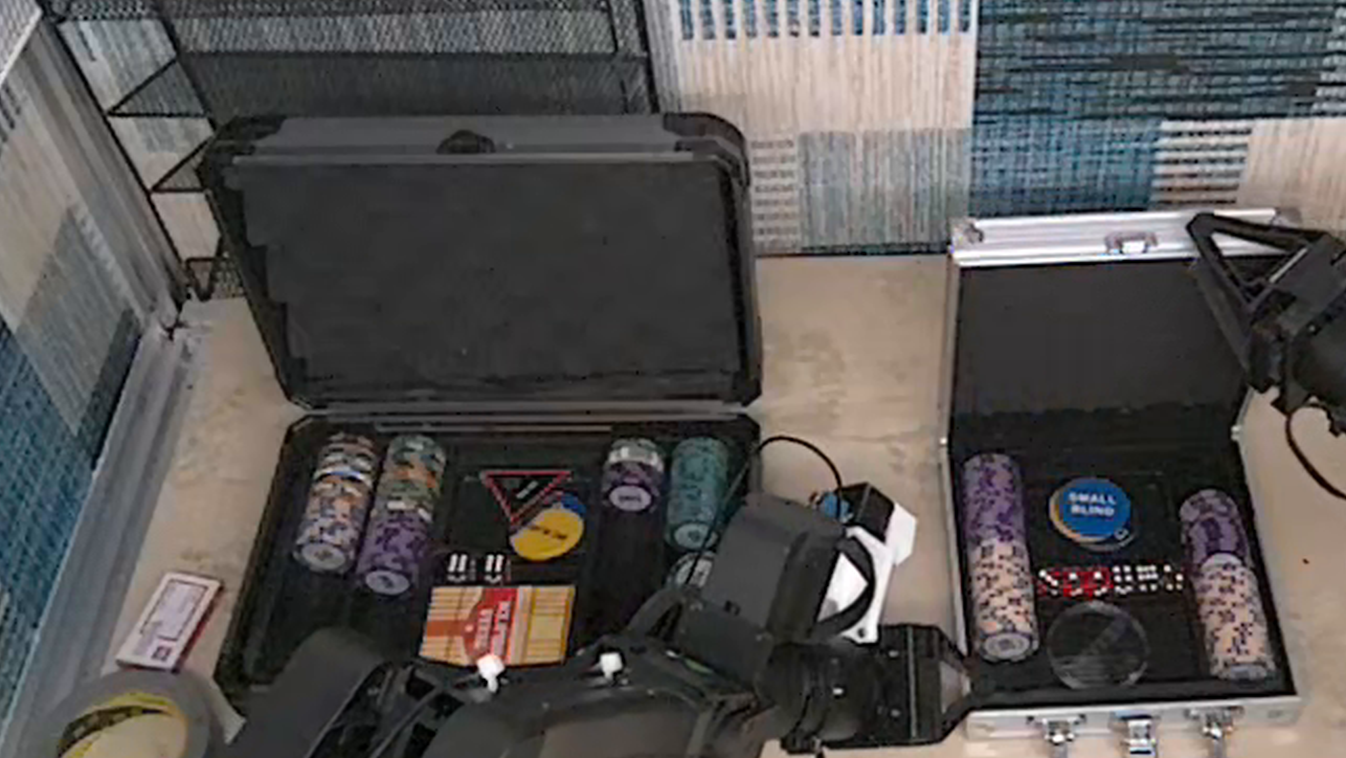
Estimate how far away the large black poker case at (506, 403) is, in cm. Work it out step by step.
Edges: (252, 403), (760, 403)
Actual size ≈ 34.3 cm
Apparent size = 760 - 252 = 508 px
Focal length ≈ 1590 px
Distance from the camera = focal length * actual size / apparent size = 1590 * 34.3 / 508 = 107.4 cm
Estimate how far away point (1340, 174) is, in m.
1.228
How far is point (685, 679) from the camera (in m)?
0.730
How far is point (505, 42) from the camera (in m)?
1.116
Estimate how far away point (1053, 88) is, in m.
1.159
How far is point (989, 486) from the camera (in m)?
1.050
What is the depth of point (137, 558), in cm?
108.4
